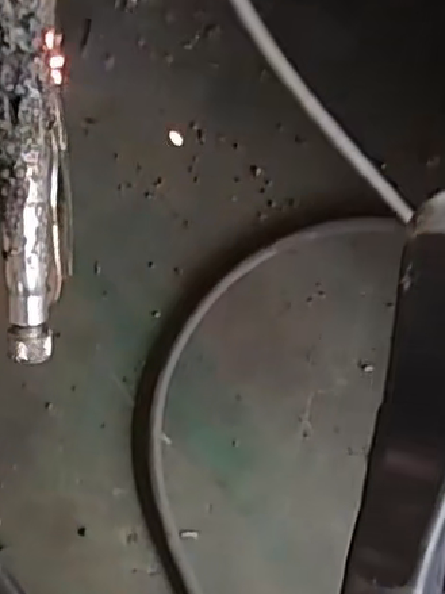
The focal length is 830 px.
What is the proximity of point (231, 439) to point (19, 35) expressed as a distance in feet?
1.016

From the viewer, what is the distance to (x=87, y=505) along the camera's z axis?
0.519m

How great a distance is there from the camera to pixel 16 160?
0.297 metres

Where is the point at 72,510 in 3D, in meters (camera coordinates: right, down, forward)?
(-0.097, 0.138, 0.518)

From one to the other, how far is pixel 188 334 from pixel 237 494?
0.106m

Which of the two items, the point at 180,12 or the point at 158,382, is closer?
the point at 158,382

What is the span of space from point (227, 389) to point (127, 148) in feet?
0.565

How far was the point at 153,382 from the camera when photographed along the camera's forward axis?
526 mm

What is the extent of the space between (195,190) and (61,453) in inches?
7.56

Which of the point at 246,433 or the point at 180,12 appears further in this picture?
the point at 180,12

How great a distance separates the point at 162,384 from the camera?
0.522 metres

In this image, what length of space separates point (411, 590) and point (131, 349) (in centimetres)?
31.0

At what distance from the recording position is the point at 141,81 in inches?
22.30

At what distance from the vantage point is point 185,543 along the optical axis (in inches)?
20.03

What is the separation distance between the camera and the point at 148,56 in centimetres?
56.9

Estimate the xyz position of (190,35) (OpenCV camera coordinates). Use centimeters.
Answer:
(-2.3, -16.9, 57.1)

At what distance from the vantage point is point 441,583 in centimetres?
26.4

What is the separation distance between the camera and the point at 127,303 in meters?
0.538

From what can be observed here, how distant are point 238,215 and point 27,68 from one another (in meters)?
0.274

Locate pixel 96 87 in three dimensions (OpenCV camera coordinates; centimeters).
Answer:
(-8.4, -13.7, 56.5)
